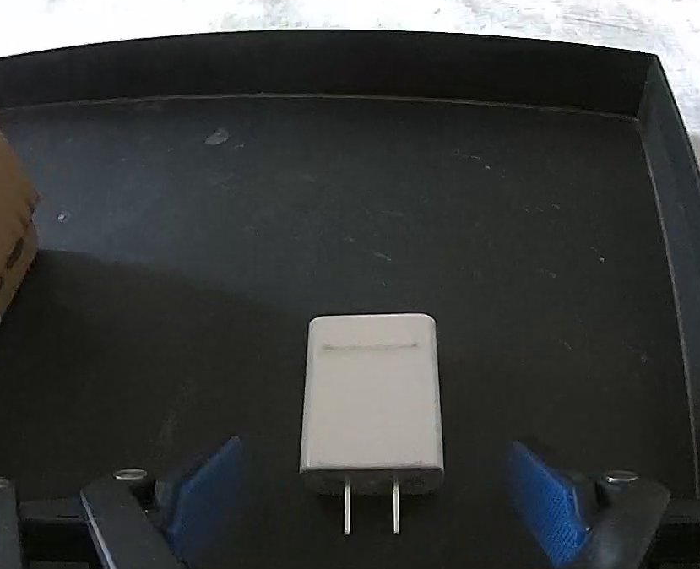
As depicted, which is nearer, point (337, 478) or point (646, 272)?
point (337, 478)

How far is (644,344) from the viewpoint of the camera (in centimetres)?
17.8

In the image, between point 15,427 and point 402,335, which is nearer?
point 402,335

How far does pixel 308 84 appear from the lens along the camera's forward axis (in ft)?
0.896

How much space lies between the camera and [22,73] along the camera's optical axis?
0.289 m

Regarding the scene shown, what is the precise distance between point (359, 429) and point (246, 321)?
0.071 meters

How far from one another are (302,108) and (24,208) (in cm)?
12.8

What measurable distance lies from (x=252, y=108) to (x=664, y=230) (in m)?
0.182

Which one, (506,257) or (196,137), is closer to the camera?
(506,257)

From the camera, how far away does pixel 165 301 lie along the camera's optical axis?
0.205 m

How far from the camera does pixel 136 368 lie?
188mm

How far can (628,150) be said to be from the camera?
0.781 feet

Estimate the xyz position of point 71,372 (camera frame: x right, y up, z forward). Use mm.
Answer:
(-91, -28, 189)

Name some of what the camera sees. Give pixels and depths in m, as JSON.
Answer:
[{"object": "black tray", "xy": [687, 245], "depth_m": 0.183}, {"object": "white plug charger", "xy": [370, 395], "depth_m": 0.142}]

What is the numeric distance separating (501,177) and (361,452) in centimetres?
13.4

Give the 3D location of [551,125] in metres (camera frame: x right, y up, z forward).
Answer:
(0.085, 0.068, 0.251)

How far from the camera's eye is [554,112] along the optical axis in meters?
0.256

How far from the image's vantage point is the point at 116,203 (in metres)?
0.242
